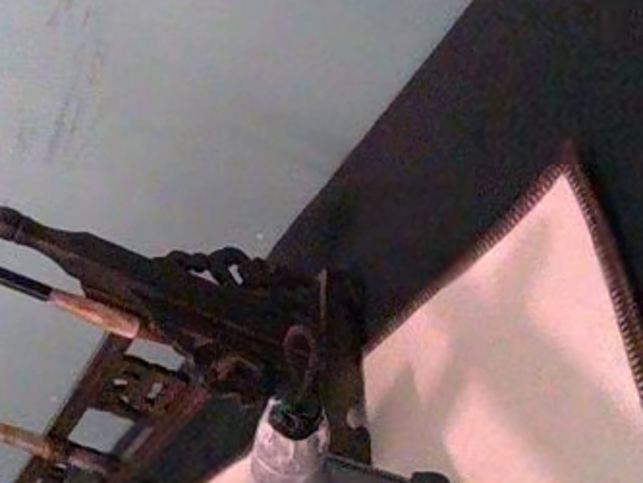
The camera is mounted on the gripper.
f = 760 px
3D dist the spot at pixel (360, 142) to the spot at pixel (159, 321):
20cm
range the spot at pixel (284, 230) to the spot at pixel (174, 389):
18cm
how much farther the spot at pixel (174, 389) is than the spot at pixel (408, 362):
5cm
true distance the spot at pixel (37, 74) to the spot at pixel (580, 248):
31cm
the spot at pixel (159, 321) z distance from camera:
29cm
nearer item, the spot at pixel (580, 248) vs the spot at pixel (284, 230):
the spot at pixel (580, 248)
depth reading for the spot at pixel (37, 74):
42cm
